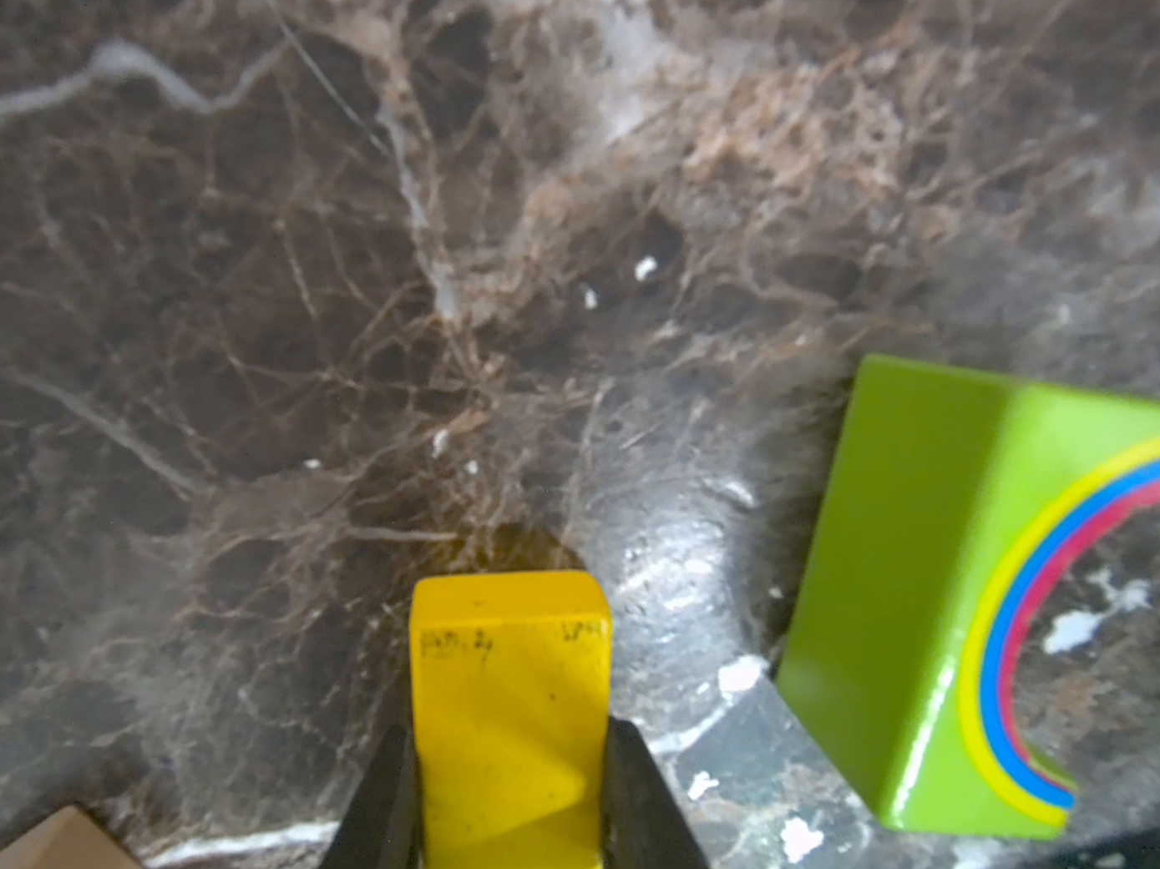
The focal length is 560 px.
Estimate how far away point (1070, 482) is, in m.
0.07
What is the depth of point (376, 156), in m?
0.08
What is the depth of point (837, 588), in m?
0.09
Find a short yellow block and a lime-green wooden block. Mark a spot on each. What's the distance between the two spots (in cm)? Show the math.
Short yellow block: at (511, 637), depth ≈ 8.1 cm
Lime-green wooden block: at (985, 470), depth ≈ 6.7 cm
Offset in the image plane ≈ 6.1 cm
Depth offset = 8.1 − 6.7 = 1.4 cm
Distance = √(offset in the image plane² + depth offset²) = √(6.1² + 1.4²) = 6.3 cm
